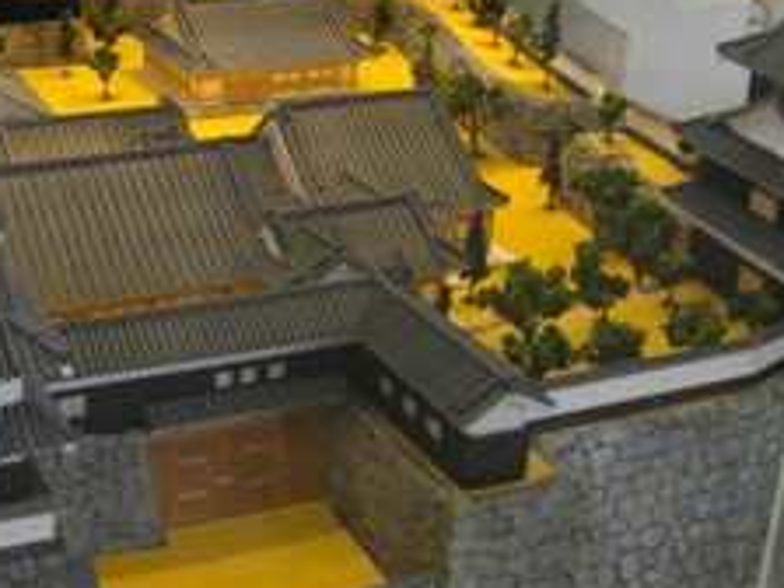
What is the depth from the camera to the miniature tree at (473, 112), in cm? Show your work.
Edge pixels: (440, 80), (478, 154)
True span across the view ≈ 10.3 cm
Span in the image = √((478 − 440)² + (154 − 80)²) = 83 px
Focal length ≈ 1450 px
Distance from the camera = focal length × true span / span in the image = 1450 × 10.3 / 83 = 179.9 cm
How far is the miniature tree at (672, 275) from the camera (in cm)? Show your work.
Edge pixels: (672, 248), (672, 305)
True span across the view ≈ 5.2 cm
Span in the image = 305 − 248 = 57 px
Distance from the camera = focal length × true span / span in the image = 1450 × 5.2 / 57 = 132.3 cm
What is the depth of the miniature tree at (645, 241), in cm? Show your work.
Edge pixels: (610, 210), (662, 266)
True span across the view ≈ 7.3 cm
Span in the image = √((662 − 610)² + (266 − 210)²) = 76 px
Distance from the camera = focal length × true span / span in the image = 1450 × 7.3 / 76 = 139.3 cm
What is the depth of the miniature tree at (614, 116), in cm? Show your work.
Edge pixels: (618, 93), (605, 142)
True span across the view ≈ 5.8 cm
Span in the image = √((618 − 605)² + (142 − 93)²) = 51 px
Distance from the camera = focal length × true span / span in the image = 1450 × 5.8 / 51 = 164.9 cm
